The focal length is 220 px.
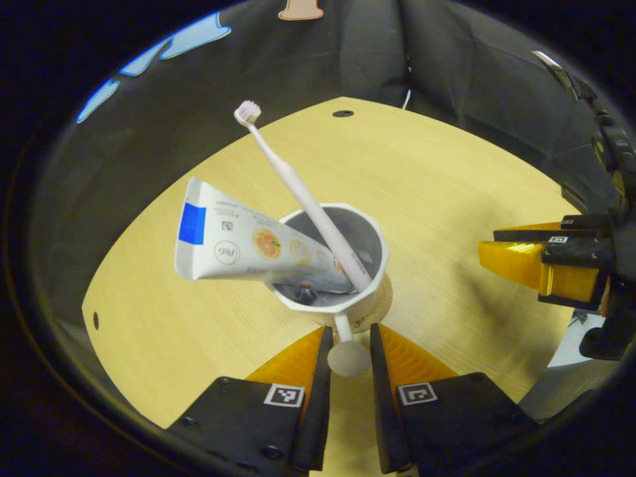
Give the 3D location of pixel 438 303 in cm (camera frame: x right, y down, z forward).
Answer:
(14.4, 9.2, 21.4)

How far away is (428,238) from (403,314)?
0.129 metres

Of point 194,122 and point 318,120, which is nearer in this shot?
point 194,122

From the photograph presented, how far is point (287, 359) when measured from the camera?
91 millimetres

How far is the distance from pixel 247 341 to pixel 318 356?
7.32 inches

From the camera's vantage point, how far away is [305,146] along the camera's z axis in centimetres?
45.4

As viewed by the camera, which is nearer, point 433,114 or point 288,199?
point 288,199

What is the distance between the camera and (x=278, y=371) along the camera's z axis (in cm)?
7.8

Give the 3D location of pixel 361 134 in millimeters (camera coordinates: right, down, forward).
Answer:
(97, -290, 452)

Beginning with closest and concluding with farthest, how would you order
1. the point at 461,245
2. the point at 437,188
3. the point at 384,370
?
1. the point at 384,370
2. the point at 461,245
3. the point at 437,188

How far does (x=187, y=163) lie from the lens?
44.8 cm

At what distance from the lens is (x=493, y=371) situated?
0.136m

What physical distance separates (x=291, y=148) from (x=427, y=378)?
0.514 meters

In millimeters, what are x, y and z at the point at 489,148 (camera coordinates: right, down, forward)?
(421, -269, 352)

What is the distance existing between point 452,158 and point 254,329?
0.512 m

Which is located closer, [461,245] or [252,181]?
[461,245]

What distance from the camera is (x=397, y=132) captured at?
1.448ft

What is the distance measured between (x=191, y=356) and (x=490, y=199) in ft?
1.904

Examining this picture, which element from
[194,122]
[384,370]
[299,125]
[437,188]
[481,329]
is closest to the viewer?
[384,370]

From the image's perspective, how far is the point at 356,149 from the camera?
0.416 metres

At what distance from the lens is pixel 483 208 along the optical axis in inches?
10.76

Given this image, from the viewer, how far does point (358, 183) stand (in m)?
0.353

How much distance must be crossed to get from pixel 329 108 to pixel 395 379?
0.759 m
